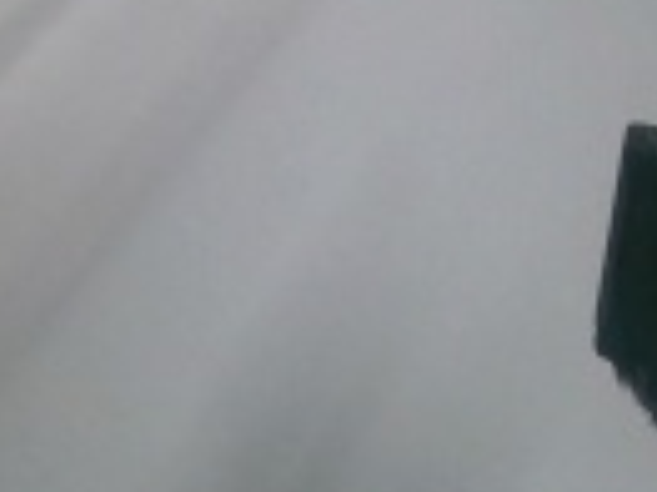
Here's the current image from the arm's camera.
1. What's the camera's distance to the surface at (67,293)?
around 0.197m
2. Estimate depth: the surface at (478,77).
around 0.231m
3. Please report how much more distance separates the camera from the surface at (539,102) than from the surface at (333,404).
around 0.035m
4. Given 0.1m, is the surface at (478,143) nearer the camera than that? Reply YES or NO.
NO
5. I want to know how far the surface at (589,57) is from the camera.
around 0.237m
